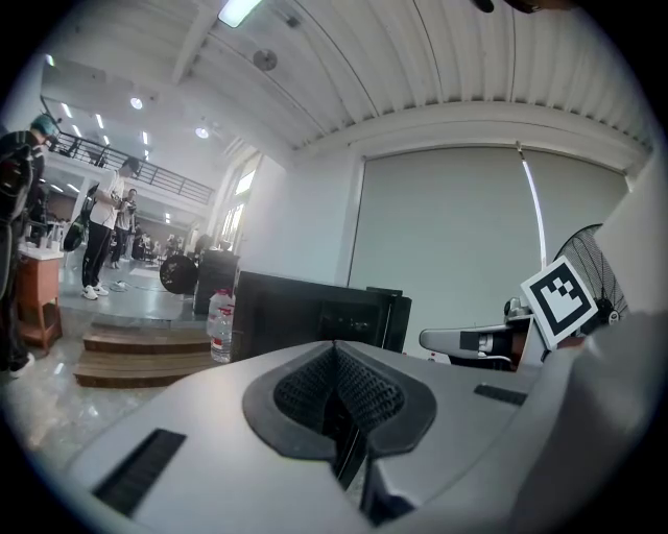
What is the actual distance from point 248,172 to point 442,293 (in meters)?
4.79

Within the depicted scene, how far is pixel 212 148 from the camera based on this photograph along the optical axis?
9.613ft

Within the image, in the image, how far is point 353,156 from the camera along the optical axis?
1860 mm

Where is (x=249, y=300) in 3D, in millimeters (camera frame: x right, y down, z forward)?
(-175, 72, 298)

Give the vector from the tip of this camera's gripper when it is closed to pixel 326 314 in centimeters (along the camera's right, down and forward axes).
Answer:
(-3.0, 6.7, 27.1)

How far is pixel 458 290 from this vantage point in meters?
1.21

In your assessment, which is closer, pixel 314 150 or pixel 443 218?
pixel 443 218

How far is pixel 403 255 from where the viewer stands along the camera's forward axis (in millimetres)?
1547

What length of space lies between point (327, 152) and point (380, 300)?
2.55m

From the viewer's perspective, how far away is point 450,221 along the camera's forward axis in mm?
1341

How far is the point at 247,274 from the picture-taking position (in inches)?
11.46

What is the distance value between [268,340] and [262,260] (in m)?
2.35

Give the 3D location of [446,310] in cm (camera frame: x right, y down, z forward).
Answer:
(101.5, 40.4, 123.8)

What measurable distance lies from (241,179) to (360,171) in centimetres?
355.0

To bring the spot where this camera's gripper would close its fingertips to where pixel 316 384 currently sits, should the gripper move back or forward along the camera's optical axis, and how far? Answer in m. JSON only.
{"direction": "back", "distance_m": 0.027}

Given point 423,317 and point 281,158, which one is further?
point 281,158

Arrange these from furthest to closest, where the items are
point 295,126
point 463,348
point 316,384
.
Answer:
1. point 295,126
2. point 463,348
3. point 316,384

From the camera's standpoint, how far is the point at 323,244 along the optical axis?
1840 millimetres

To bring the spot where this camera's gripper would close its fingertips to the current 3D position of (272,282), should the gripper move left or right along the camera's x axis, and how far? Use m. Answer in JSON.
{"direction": "left", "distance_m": 0.137}

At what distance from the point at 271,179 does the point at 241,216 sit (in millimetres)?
1101

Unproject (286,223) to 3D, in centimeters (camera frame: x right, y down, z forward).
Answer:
(-72.8, -64.0, 227.0)

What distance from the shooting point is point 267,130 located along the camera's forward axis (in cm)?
192.4

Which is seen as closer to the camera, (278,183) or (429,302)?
(429,302)

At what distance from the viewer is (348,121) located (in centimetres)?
177.3

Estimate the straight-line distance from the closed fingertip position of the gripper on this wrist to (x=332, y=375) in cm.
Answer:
2.8

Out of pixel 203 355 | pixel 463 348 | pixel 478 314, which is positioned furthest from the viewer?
pixel 203 355

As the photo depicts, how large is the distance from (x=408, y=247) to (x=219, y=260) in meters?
2.60
